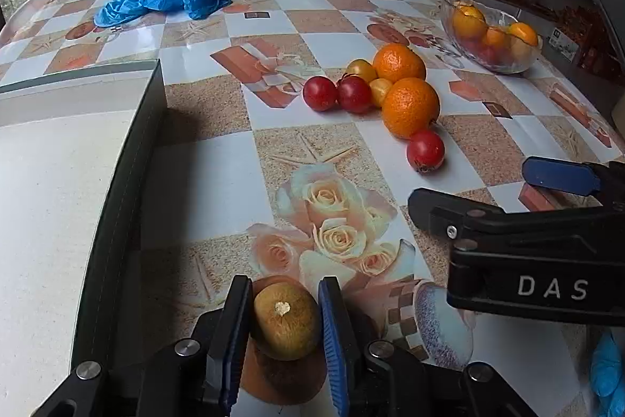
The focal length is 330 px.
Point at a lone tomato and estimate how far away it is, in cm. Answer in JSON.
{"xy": [425, 150], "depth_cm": 16.1}
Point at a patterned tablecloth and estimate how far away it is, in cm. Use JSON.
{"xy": [202, 158], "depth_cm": 17.1}
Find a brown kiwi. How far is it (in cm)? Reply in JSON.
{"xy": [286, 321], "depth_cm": 9.9}
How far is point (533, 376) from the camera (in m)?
0.102
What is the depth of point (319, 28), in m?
0.281
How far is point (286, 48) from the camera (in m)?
0.251
